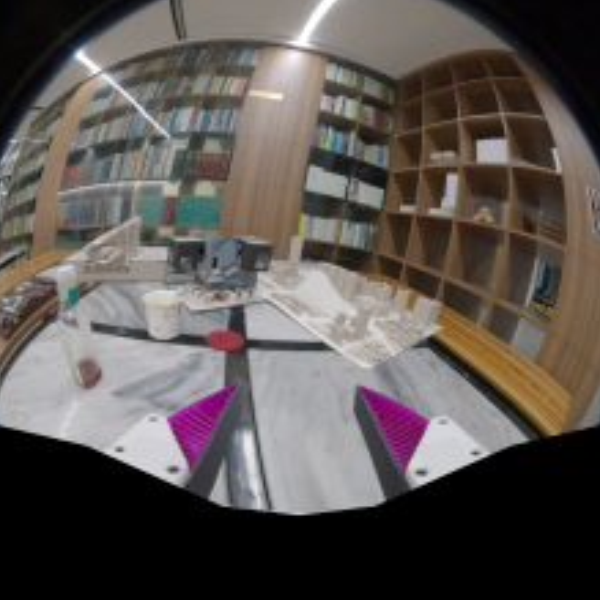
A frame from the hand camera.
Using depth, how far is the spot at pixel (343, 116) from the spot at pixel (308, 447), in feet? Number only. 9.1
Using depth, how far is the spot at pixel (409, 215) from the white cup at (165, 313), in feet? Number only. 7.6
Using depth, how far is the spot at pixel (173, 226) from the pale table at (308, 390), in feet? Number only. 7.3
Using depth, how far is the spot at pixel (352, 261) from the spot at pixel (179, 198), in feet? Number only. 7.1
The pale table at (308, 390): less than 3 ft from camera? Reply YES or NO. YES
